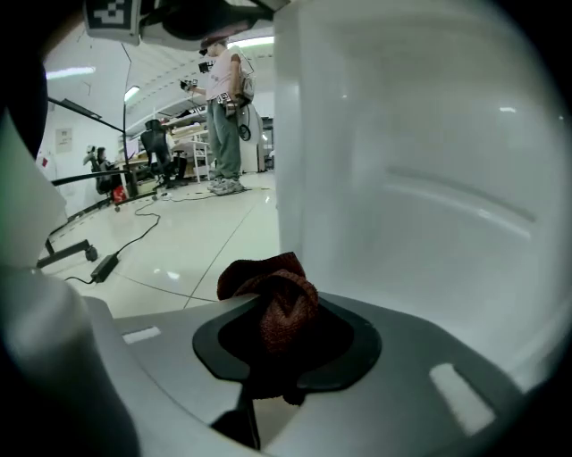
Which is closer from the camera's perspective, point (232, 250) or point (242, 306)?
point (242, 306)

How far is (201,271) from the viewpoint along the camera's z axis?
0.295 m

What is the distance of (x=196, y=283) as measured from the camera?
0.848 ft

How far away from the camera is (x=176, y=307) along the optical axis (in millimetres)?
193

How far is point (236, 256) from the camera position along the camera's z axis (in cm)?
35.5

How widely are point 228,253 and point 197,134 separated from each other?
3.080 m

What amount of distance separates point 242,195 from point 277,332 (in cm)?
108.2

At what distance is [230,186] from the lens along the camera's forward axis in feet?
3.730

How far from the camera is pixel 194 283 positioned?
0.257 metres

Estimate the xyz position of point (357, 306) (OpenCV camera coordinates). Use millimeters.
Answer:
(42, 49, 68)

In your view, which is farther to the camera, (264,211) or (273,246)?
(264,211)

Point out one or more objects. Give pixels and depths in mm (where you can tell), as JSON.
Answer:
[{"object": "bunched dark red-brown cloth", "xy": [273, 300], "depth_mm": 90}, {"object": "white door panel", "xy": [420, 170]}]

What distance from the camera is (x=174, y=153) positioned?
1.790 meters

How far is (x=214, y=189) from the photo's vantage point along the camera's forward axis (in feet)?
3.653

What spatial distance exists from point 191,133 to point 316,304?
3.428 metres

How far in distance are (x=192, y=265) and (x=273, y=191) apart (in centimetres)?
95.2

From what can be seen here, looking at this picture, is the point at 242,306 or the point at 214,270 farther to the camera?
the point at 214,270

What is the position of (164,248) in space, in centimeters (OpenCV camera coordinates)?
(-43.3, 8.6, 37.1)
